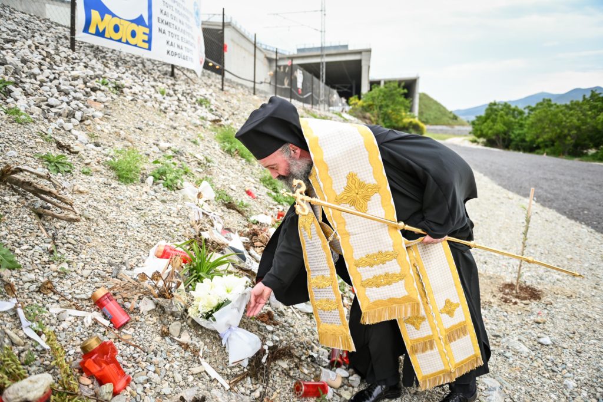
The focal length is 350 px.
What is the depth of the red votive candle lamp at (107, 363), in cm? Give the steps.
Edge pixels: (90, 338), (117, 394)
Real span ≈ 34.3 cm
Span in the image = √((117 - 90)² + (394 - 338)²) = 62 px
Depth = focal length × real span / span in the image = 350 × 34.3 / 62 = 193.6 cm
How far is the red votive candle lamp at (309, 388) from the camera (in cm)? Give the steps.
Edge pixels: (292, 389), (331, 390)
Real span ≈ 25.8 cm
Span in the image = √((331 - 292)² + (390 - 389)²) = 39 px
Depth = focal length × real span / span in the image = 350 × 25.8 / 39 = 231.5 cm
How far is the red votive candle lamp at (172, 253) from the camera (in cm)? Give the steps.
Edge pixels: (155, 251), (190, 258)
Real span ≈ 29.5 cm
Span in the image = √((190 - 155)² + (258 - 251)²) = 36 px
Depth = focal length × real span / span in the image = 350 × 29.5 / 36 = 286.8 cm
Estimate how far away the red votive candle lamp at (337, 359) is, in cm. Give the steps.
Edge pixels: (329, 358), (348, 358)
Real span ≈ 15.3 cm
Span in the image = 348 - 329 = 19 px
Depth = focal length × real span / span in the image = 350 × 15.3 / 19 = 281.8 cm
